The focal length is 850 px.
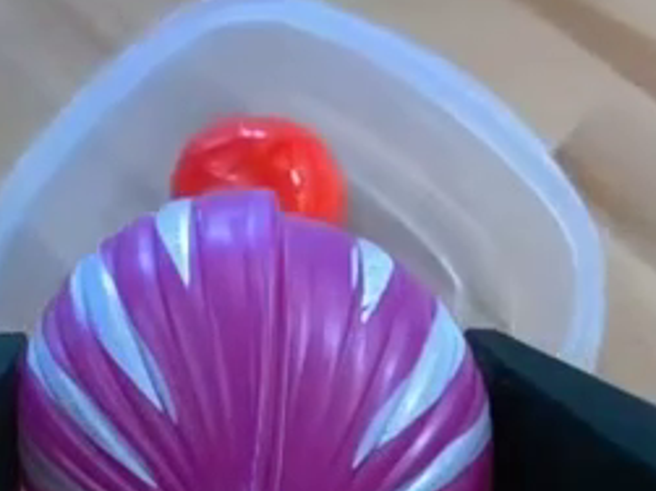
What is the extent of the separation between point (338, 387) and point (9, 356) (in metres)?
0.039

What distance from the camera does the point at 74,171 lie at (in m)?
0.301

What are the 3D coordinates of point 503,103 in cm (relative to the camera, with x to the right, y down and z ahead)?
(5.8, -4.9, 30.4)

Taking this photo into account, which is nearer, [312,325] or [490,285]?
[312,325]

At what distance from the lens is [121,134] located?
0.302 metres

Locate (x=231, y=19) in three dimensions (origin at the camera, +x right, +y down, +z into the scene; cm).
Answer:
(-3.6, -8.2, 30.7)

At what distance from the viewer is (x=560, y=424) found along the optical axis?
0.288 ft

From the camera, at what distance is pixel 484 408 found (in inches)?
3.82

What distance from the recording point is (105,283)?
88 millimetres

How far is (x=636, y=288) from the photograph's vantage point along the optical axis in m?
0.291

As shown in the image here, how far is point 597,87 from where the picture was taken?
30.3 centimetres

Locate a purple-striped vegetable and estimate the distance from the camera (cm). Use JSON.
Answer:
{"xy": [254, 424], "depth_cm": 8.2}

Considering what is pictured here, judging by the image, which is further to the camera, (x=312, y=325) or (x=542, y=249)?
(x=542, y=249)

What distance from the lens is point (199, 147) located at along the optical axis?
0.837 feet

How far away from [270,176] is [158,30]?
0.097m

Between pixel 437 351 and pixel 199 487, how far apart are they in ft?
0.094

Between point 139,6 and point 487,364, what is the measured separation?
0.256 metres
